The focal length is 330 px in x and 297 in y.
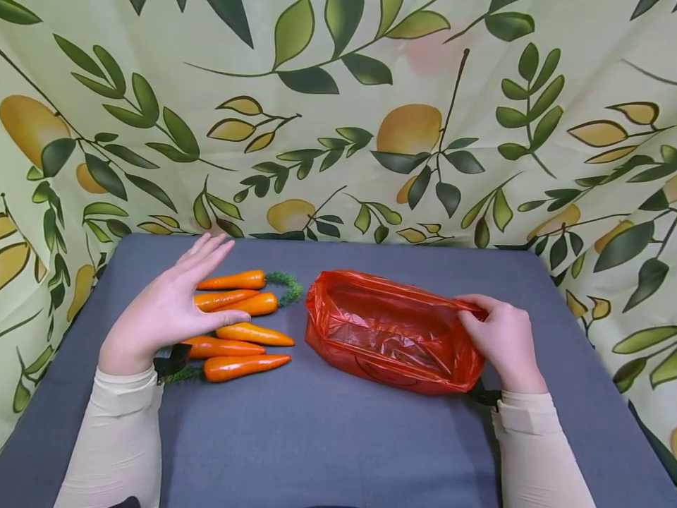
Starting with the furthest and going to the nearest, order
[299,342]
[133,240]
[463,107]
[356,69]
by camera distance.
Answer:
1. [133,240]
2. [299,342]
3. [463,107]
4. [356,69]

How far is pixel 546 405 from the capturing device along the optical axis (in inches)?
18.25

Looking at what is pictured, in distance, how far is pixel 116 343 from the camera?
34.8 centimetres

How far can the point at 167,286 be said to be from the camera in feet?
1.260

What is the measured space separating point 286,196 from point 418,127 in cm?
28.0

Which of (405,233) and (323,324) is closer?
(323,324)

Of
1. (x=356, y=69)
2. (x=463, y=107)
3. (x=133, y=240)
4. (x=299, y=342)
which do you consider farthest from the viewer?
(x=133, y=240)

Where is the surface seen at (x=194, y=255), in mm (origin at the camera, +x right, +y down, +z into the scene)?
(-202, 3, 438)

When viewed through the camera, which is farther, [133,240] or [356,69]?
[133,240]

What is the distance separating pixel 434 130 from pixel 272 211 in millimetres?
357

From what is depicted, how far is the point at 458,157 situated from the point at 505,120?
0.091m

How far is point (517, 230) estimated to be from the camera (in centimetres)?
77.0

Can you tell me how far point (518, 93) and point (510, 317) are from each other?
37.3 centimetres

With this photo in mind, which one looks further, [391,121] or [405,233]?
[405,233]

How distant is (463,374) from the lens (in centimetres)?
53.4

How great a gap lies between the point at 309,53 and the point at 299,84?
46 mm

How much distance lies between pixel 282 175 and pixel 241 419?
47.3 cm

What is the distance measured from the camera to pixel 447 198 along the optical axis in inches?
27.70

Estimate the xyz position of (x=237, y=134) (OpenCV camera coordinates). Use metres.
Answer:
(-0.163, -0.214, 0.512)

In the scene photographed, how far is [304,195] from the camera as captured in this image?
66.9 centimetres

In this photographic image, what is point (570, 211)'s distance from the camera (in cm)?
75.4

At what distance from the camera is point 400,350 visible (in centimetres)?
62.1

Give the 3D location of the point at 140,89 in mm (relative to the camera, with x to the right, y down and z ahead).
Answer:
(-284, -263, 441)
